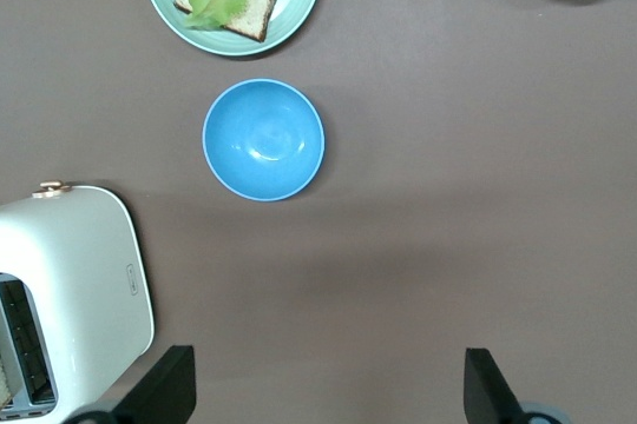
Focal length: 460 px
> As the camera sees it, are both 'the gripper isn't right of the toaster' and 'the toaster isn't left of the gripper' true?
Options: no | yes
no
> Should a planner that only sees the left half of the picture be able to grasp the toaster?
Options: no | yes
yes
